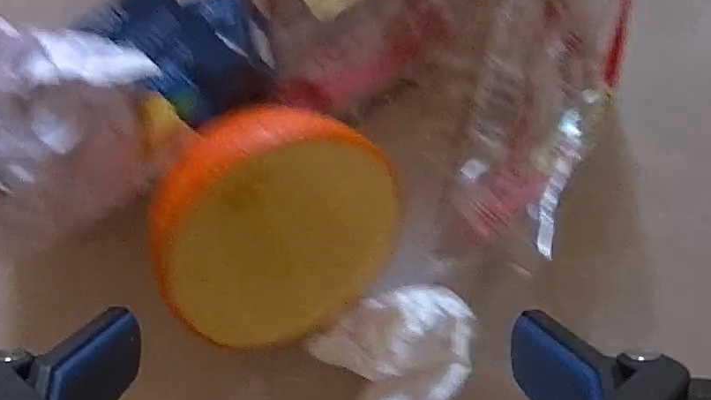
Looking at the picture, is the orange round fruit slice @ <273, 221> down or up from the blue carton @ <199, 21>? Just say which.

down

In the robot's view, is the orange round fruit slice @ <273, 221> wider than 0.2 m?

no

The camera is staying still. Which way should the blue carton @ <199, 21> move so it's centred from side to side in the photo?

right

